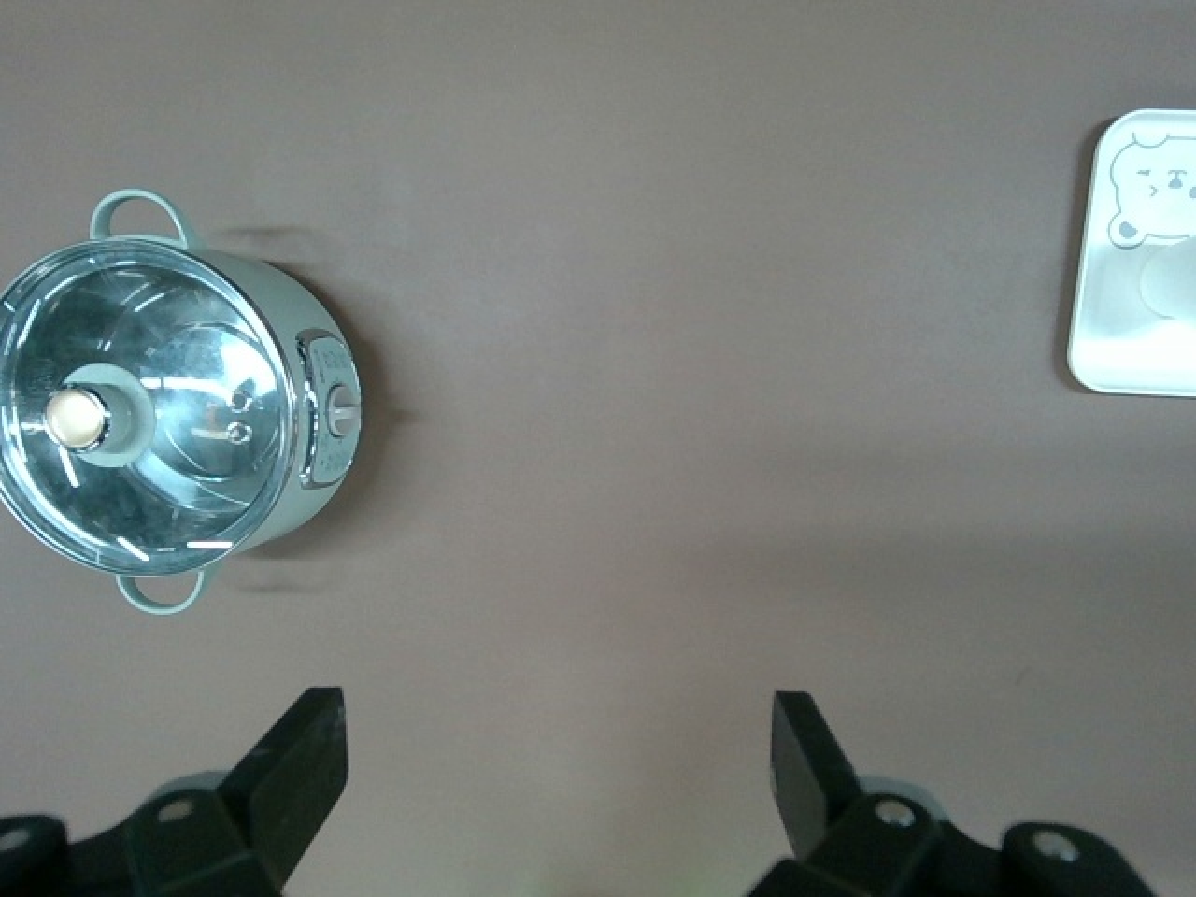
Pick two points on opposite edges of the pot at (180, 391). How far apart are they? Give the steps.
Real size: about 25.1 cm
Edge pixels: (35, 264), (281, 534)
Apparent size = sqrt((281 - 35)^2 + (534 - 264)^2) = 365 px
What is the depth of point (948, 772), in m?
0.651
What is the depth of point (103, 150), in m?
0.621
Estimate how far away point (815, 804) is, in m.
0.118
